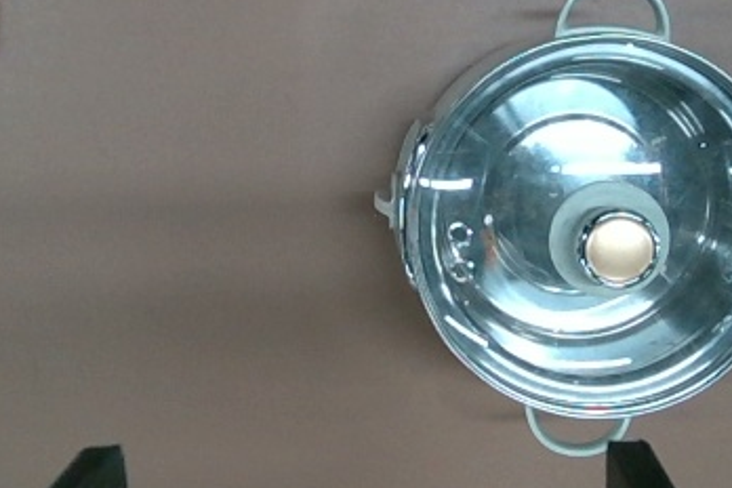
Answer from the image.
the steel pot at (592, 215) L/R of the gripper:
right
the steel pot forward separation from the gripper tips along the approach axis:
29.7 centimetres
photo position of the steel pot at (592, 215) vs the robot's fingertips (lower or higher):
higher
